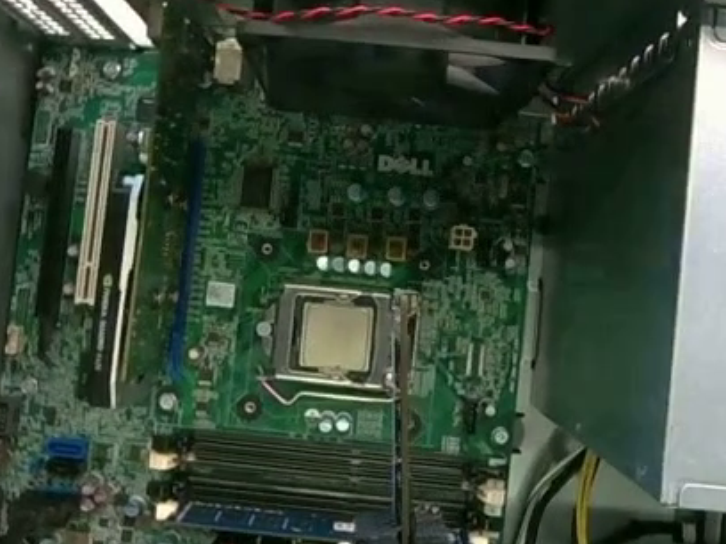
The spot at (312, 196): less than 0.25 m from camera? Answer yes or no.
No.
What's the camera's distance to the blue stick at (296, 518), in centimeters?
31.9 cm.
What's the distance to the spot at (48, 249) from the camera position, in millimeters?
328 mm.
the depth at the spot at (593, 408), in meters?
0.256 m.
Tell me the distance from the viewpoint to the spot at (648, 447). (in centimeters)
20.4 cm.
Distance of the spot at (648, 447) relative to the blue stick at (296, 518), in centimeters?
17.1 cm.
